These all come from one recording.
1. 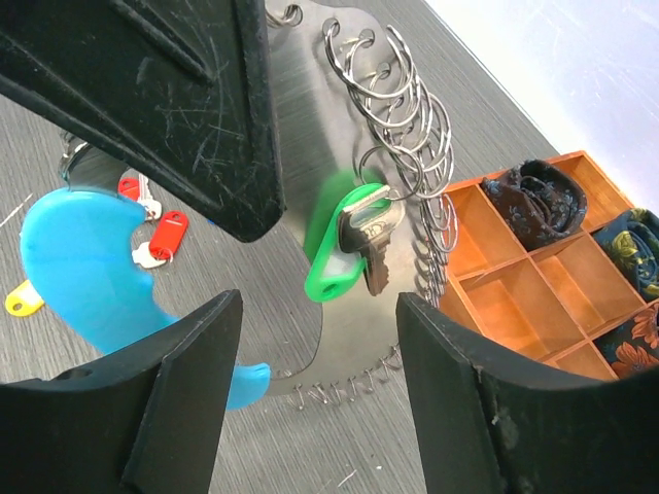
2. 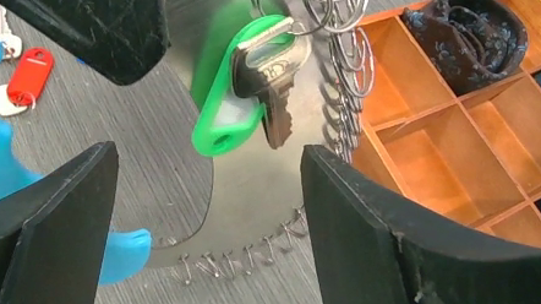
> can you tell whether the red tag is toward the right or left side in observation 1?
Left
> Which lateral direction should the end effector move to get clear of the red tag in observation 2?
Right
